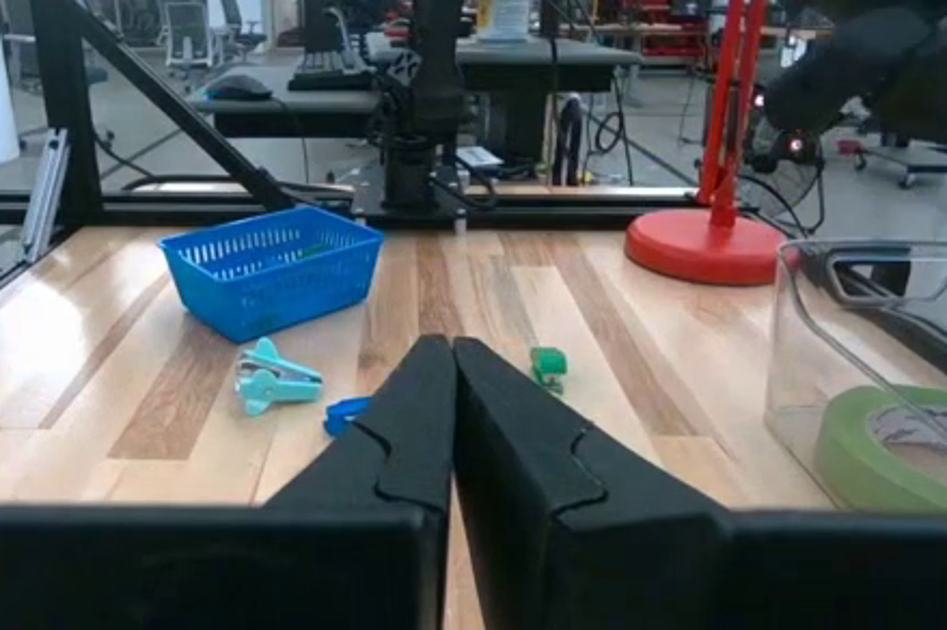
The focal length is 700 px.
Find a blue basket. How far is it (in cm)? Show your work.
Location: (270, 270)
Edge pixels: (179, 296), (379, 248)
Apparent size = sqrt((379 - 179)^2 + (296 - 248)^2) = 206 px
Actual size: about 15.7 cm
Depth = focal length * actual size / apparent size = 700 * 15.7 / 206 = 53.3 cm
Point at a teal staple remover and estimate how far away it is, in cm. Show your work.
Location: (277, 380)
Edge pixels: (236, 383), (301, 366)
Apparent size = sqrt((301 - 236)^2 + (383 - 366)^2) = 67 px
Actual size: about 4.3 cm
Depth = focal length * actual size / apparent size = 700 * 4.3 / 67 = 44.9 cm
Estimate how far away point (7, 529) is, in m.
0.035
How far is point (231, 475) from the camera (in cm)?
37.4
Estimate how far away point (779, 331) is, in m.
0.390
